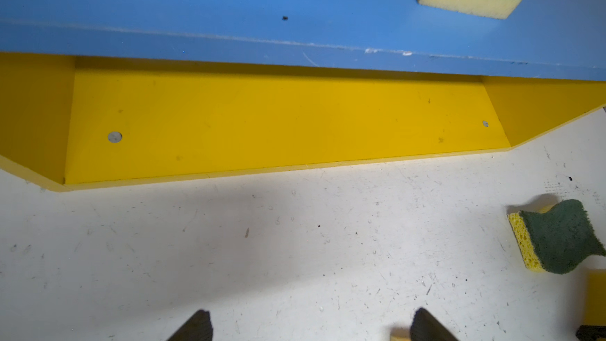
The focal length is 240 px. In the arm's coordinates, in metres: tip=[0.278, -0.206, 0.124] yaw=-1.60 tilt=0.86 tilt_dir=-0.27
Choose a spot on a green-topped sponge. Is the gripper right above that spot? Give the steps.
Green-topped sponge: at (492, 0)
Where the gripper would land: (271, 300)
Offset right in the picture ≈ 0.103 m
Offset up in the picture ≈ 0.158 m
Picture right, in the arm's axes = (cos(yaw), sin(yaw)) = (cos(-1.60), sin(-1.60)) = (-0.029, -1.000)
Picture up, in the arm's axes = (-sin(yaw), cos(yaw)) = (1.000, -0.029)
Move = offset right × picture right + offset up × picture up = 0.103 × (-0.029, -1.000) + 0.158 × (1.000, -0.029) = (0.155, -0.108) m
Goal = tip + move = (0.278, -0.206) + (0.155, -0.108) = (0.433, -0.314) m
Length of the move = √(0.155² + (-0.108)²) = 0.189 m
Lined up (within 0.02 m)? 0.189 ≥ 0.02, so no
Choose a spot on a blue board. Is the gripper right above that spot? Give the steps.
Blue board: at (571, 34)
Where the gripper would land: (271, 300)
Offset right in the picture ≈ 0.194 m
Offset up in the picture ≈ 0.172 m
Picture right, in the arm's axes = (cos(yaw), sin(yaw)) = (cos(-1.60), sin(-1.60)) = (-0.029, -1.000)
Picture up, in the arm's axes = (-sin(yaw), cos(yaw)) = (1.000, -0.029)
Move = offset right × picture right + offset up × picture up = 0.194 × (-0.029, -1.000) + 0.172 × (1.000, -0.029) = (0.166, -0.199) m
Goal = tip + move = (0.278, -0.206) + (0.166, -0.199) = (0.444, -0.405) m
Length of the move = √(0.166² + (-0.199)²) = 0.259 m
Lined up (within 0.02 m)? 0.259 ≥ 0.02, so no
